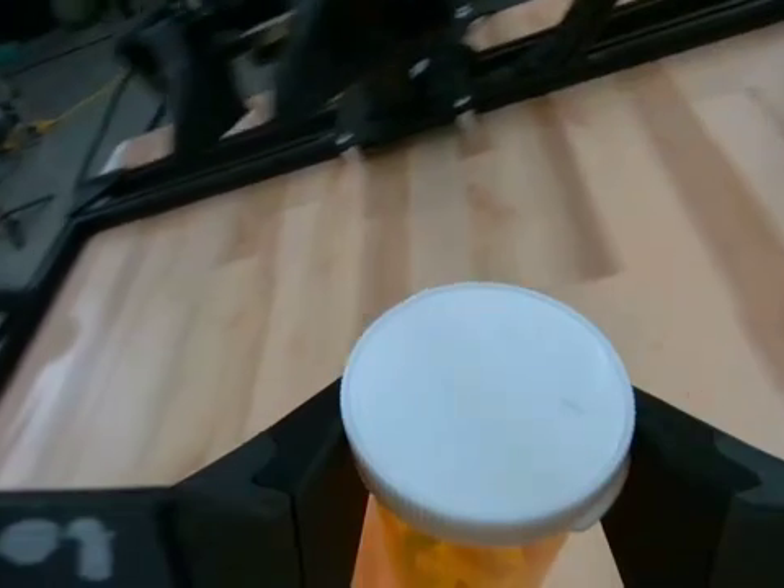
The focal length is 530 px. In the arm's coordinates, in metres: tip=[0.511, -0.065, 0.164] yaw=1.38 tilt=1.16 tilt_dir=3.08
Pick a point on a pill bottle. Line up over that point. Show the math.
Pill bottle: pixel (487, 428)
Going straight down, the gripper lands at: (481, 393)
Error right in the image ≈ 0.005 m
Error up in the image ≈ -0.022 m
Image right, in the arm's axes = (cos(yaw), sin(yaw)) = (cos(1.38), sin(1.38)) = (0.190, 0.982)
Image up, in the arm's axes = (-sin(yaw), cos(yaw)) = (-0.982, 0.190)
Move = error right × image right + error up × image up = 0.005 × (0.190, 0.982) + (-0.022) × (-0.982, 0.190) = (0.023, 0.001) m
New position = tip + move = (0.511, -0.065) + (0.023, 0.001) = (0.534, -0.064) m
Distance to move = √(0.023² + 0.001²) = 0.023 m
Lined up already (within 0.02 m)? 0.023 ≥ 0.02, so no
